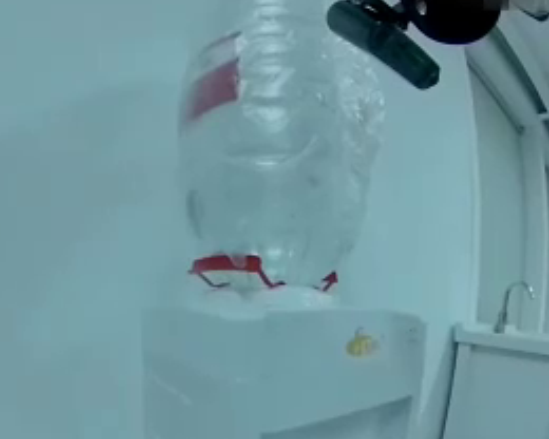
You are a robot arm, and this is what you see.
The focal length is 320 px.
Find the depth of the upturned bottle located at (x=277, y=140). (in m) No need to be exact.
Answer: About 0.36 metres.
What's the distance to pixel (x=526, y=264) from the camera position? (in m) No need to be exact.
Answer: 2.55 metres or so.
How far are pixel (x=404, y=182) and the upturned bottle located at (x=277, y=140) from each other? (in m) No need to be exact.
Answer: About 0.82 metres.
Which is closer to the camera if you compare pixel (x=404, y=182) and pixel (x=125, y=433)?
Answer: The closer one is pixel (x=125, y=433).
Tell me the distance from the camera to pixel (x=212, y=169). (in m) No need to be exact.
Answer: Its depth is about 0.37 metres.
Pixel (x=224, y=81) is how far from pixel (x=526, y=264)? (in m) No need to be exact.
Answer: Around 3.21 metres, point to point.
Find the distance between pixel (x=112, y=216) and the camera. (in m) No need to be exact.
Answer: About 0.53 metres from the camera.
Where along the depth axis is pixel (x=520, y=220), counting from the camera? (in m) No need to be exact.
Answer: Approximately 2.56 metres.
